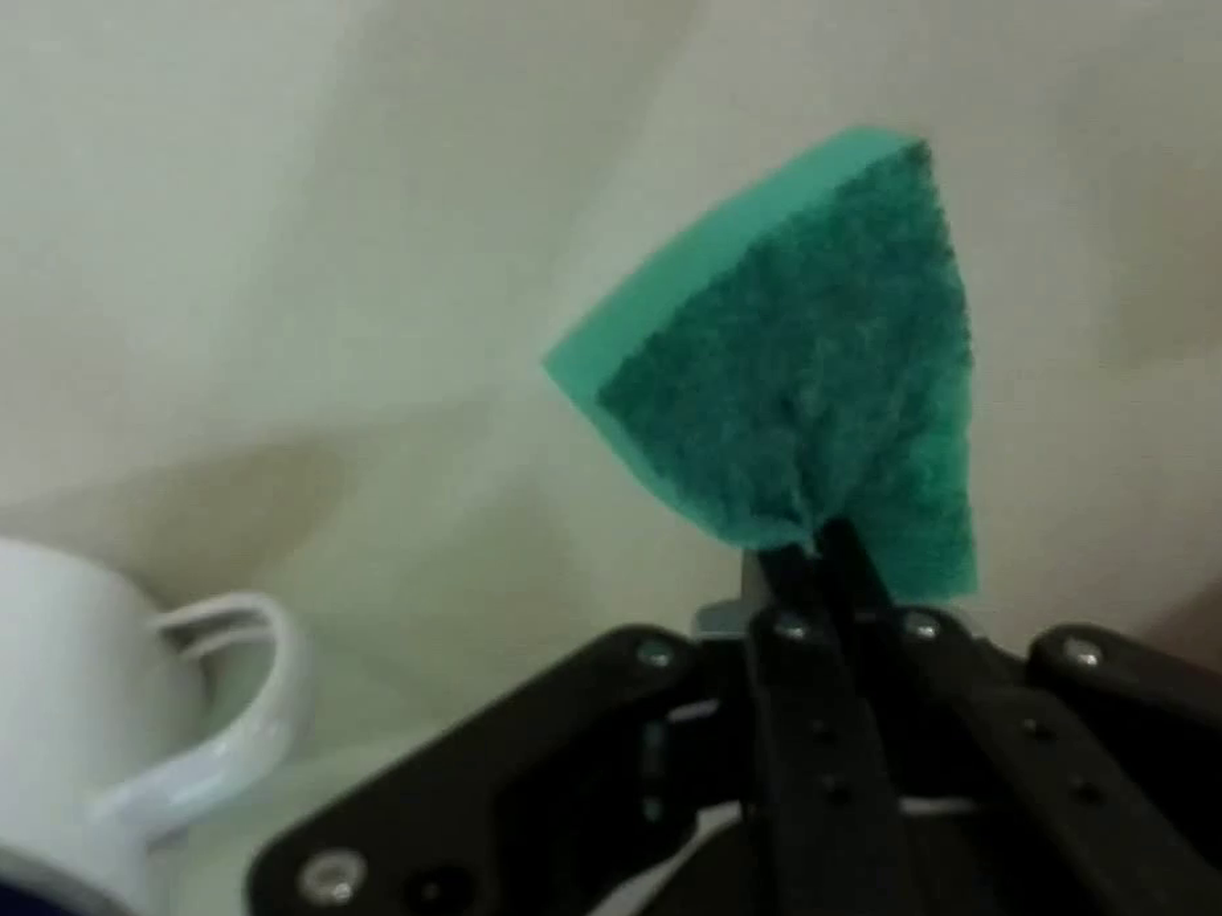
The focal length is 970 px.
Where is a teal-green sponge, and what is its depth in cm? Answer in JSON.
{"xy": [761, 371], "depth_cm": 14.0}
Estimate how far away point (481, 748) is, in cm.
10.2
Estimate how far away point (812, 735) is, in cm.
9.7
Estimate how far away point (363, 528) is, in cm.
22.8
